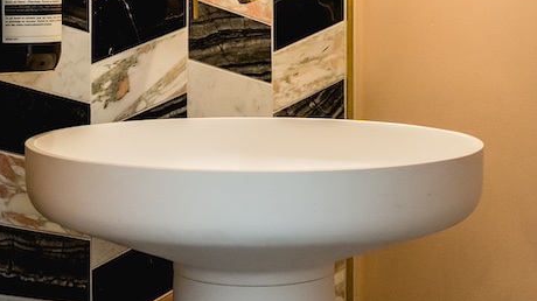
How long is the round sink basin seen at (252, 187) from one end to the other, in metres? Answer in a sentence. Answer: Judging from the image, the round sink basin seen at (252, 187) is about 0.39 m long.
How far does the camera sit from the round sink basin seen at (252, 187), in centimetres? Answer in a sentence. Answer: The camera sees the round sink basin seen at (252, 187) at a depth of 148 cm.
